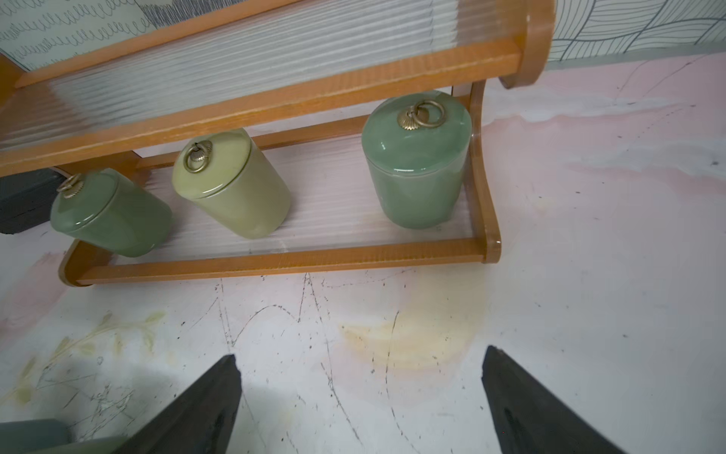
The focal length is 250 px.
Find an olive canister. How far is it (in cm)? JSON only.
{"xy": [225, 175], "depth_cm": 21.3}
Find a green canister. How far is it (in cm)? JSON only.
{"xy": [417, 129], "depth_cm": 17.5}
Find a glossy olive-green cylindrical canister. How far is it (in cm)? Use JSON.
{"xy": [104, 210], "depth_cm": 25.4}
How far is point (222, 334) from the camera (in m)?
0.262
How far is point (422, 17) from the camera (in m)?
0.158
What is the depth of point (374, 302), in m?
0.240
